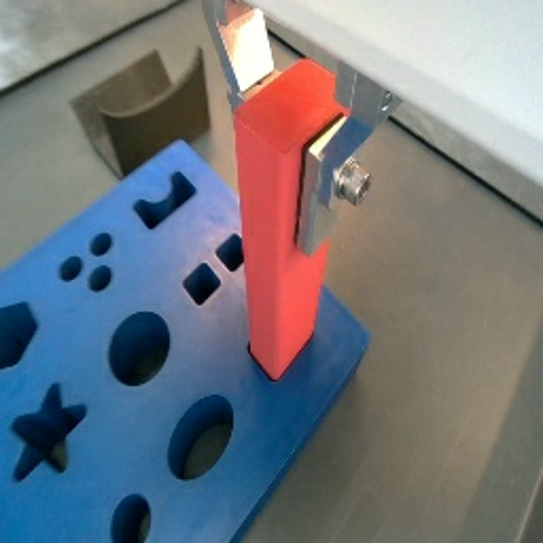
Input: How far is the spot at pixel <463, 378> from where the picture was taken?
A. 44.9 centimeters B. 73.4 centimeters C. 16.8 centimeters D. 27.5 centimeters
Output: D
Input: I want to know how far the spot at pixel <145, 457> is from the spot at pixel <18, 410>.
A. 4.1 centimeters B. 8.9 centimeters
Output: B
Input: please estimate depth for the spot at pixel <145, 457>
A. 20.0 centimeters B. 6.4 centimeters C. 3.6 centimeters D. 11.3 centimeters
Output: A
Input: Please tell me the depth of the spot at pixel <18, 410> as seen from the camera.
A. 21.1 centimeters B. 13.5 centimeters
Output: A
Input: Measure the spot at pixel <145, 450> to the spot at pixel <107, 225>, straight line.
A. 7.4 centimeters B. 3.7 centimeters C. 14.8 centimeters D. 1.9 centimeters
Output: C
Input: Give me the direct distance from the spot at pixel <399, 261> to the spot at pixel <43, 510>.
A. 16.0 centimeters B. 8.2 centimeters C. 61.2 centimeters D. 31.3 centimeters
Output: D
